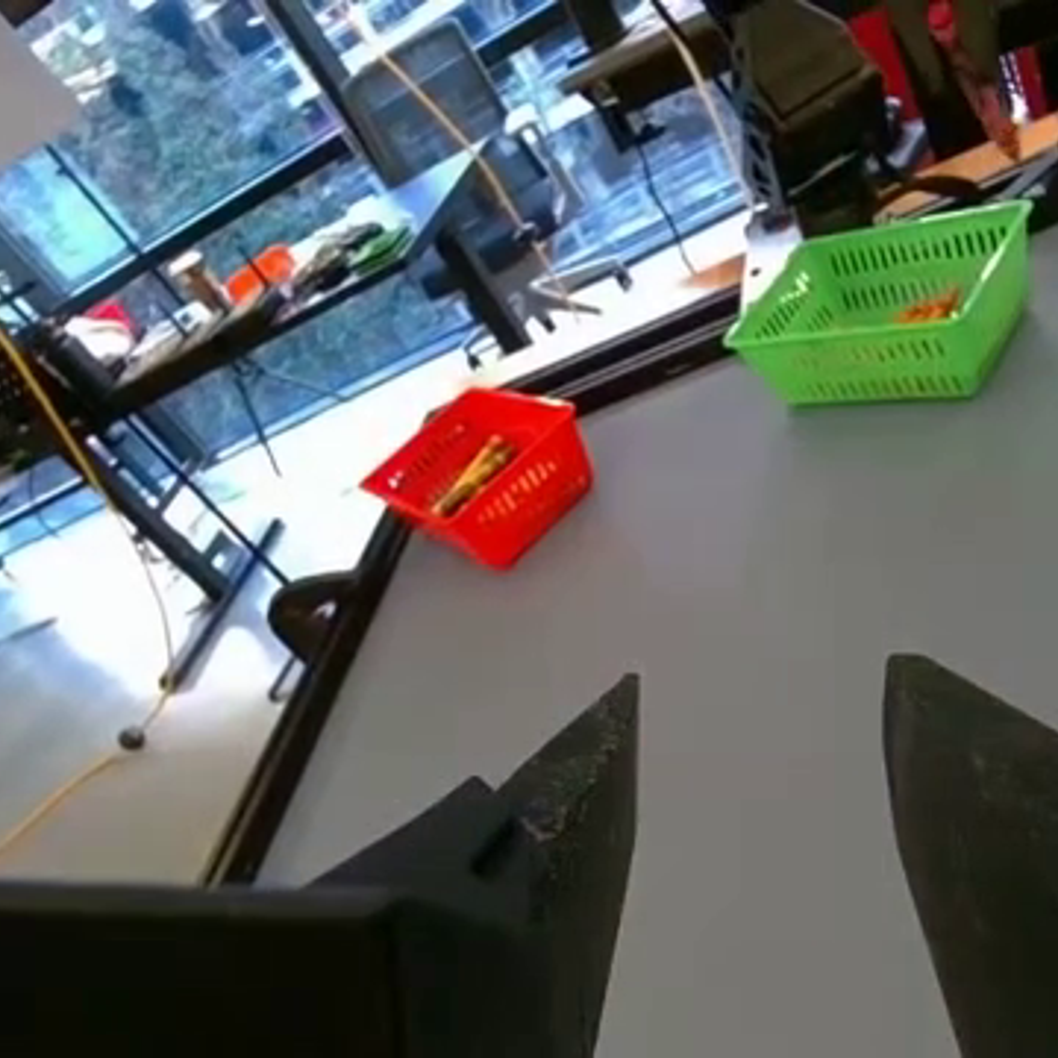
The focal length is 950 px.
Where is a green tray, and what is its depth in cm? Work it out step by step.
Location: (818, 339)
Endpoints: (727, 346), (1028, 292)
Size in pixels = √((1028 - 727)² + (346 - 292)²) = 306 px
Physical size ≈ 16.9 cm
Distance = focal length · physical size / size in pixels = 950 · 16.9 / 306 = 52.5 cm
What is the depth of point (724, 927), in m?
0.341
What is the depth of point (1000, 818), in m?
0.074
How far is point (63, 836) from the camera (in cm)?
240.3
